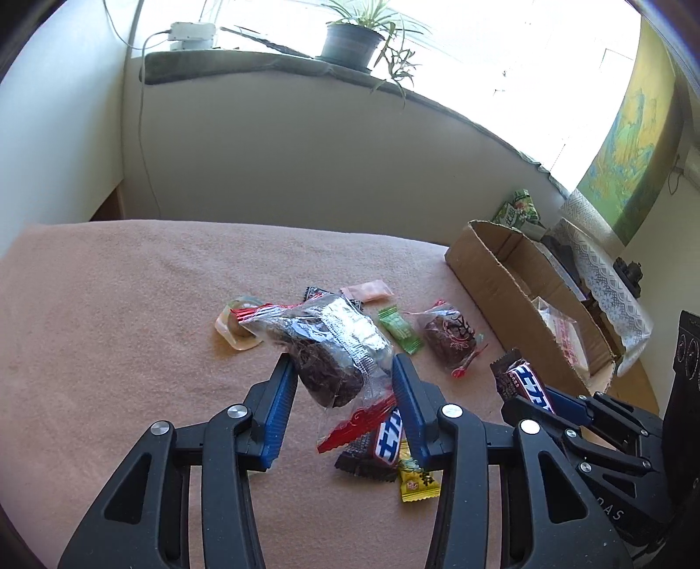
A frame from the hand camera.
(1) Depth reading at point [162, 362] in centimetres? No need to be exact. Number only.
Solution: 15
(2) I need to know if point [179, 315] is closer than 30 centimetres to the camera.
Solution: Yes.
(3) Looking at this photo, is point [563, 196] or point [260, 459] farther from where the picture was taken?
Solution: point [563, 196]
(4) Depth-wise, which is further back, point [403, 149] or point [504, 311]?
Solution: point [403, 149]
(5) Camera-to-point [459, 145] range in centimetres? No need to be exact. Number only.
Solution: 63
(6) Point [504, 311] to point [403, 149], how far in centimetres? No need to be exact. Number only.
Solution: 53
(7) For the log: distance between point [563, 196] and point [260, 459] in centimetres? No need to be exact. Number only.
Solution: 130
